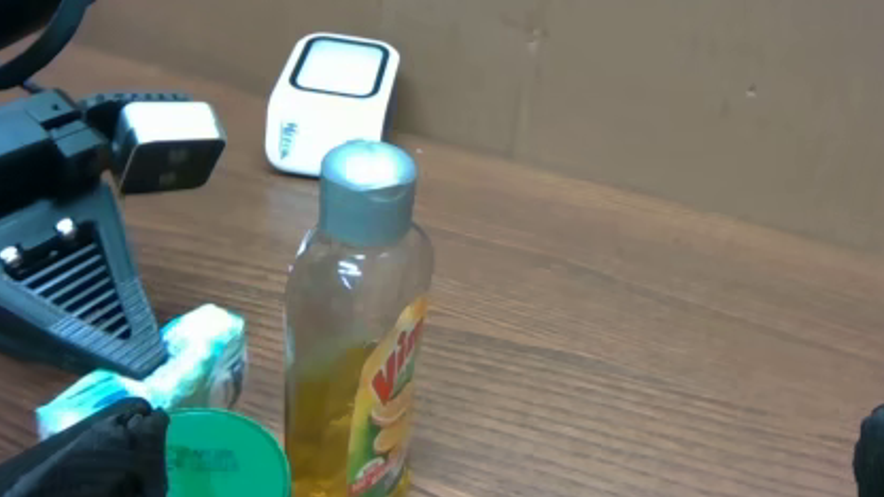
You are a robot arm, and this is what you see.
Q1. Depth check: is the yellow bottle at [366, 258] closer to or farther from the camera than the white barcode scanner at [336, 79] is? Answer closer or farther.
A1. closer

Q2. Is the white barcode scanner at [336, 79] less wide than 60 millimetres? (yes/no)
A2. No

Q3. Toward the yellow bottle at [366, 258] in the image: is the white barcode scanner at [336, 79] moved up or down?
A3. down

